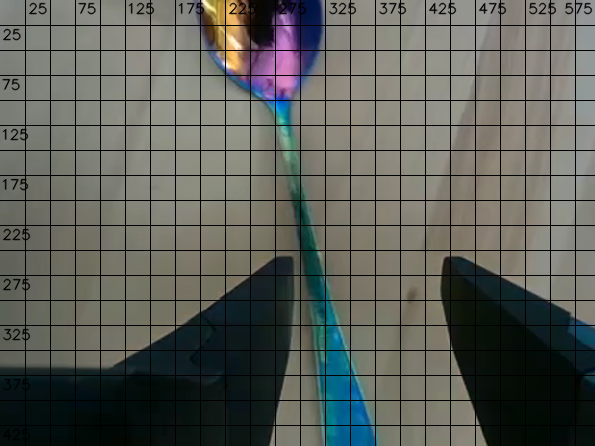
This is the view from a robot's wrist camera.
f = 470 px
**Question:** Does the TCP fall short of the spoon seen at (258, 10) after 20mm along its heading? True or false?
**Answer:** True

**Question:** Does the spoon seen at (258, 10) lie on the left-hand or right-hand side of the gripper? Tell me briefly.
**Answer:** I'd say left.

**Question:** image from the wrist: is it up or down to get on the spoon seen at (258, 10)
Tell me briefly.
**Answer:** That's a move up.

